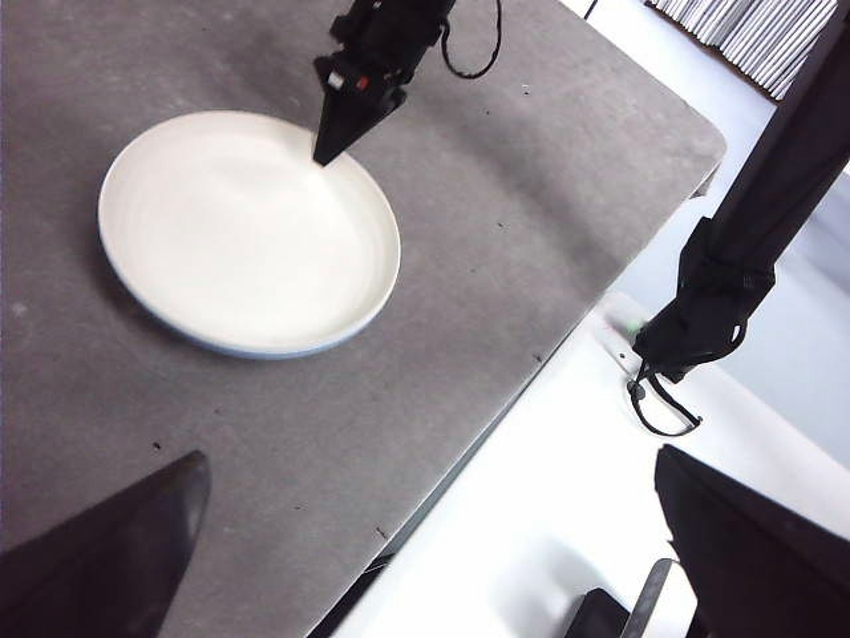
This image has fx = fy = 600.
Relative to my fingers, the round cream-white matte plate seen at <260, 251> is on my left.
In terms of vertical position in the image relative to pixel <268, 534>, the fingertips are further up.
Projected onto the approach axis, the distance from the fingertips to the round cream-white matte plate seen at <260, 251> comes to 0.371 metres.
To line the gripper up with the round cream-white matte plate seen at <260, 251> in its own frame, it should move 0.142 metres to the left and 0.048 metres down.
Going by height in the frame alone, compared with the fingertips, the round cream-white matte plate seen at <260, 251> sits higher.
